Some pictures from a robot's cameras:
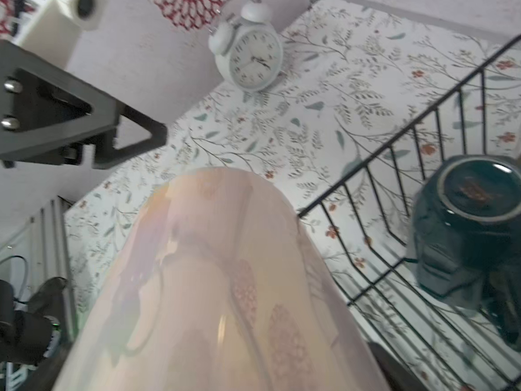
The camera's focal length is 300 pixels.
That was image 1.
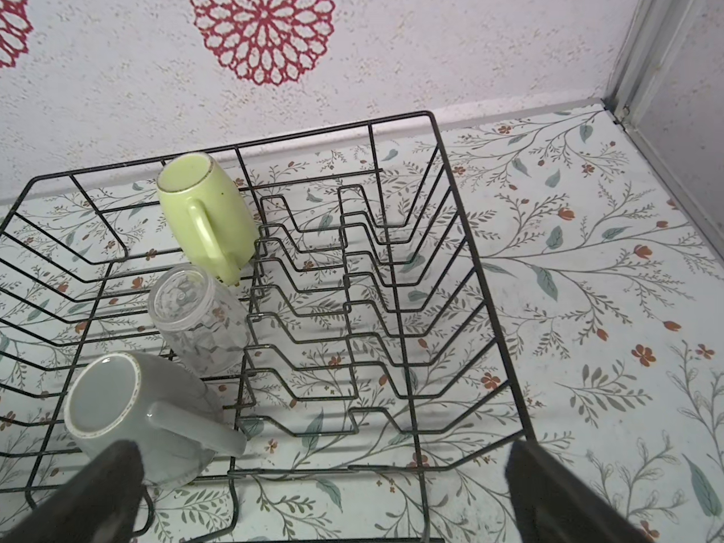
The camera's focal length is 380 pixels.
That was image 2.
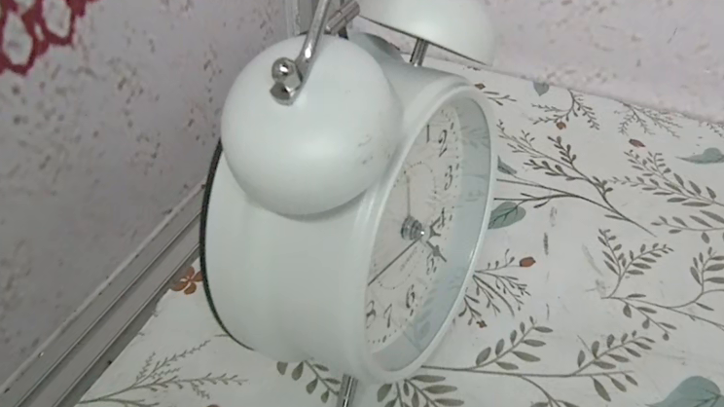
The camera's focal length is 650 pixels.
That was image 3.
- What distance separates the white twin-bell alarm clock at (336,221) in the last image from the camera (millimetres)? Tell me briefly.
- I'd estimate 178 mm.
